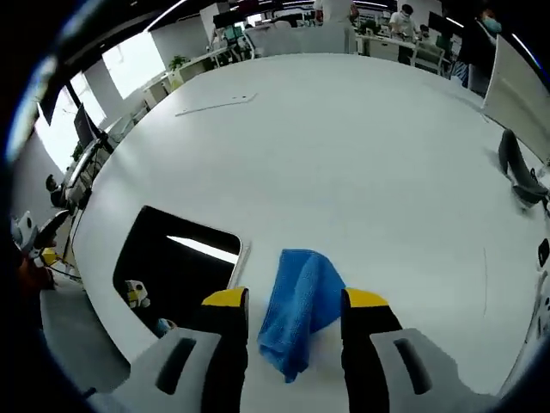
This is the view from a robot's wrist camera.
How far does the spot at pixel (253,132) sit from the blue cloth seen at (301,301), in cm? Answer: 26.2
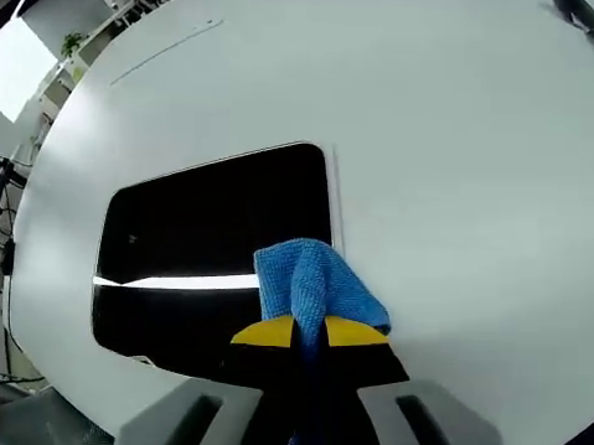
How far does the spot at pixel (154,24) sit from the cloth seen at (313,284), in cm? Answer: 73.2
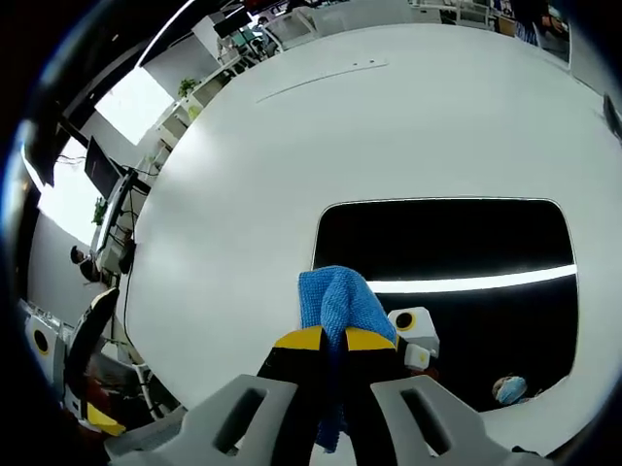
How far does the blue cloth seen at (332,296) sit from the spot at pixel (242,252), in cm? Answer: 12.0
